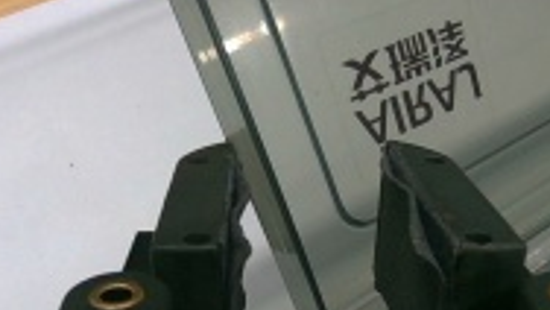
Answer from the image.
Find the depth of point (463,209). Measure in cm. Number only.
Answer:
8.4
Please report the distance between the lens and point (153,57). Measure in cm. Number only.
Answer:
20.2
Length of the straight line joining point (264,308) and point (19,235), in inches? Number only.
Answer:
2.5
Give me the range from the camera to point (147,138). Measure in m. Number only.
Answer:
0.178
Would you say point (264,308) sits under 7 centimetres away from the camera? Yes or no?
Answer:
no
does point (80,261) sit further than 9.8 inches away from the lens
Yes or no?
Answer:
no
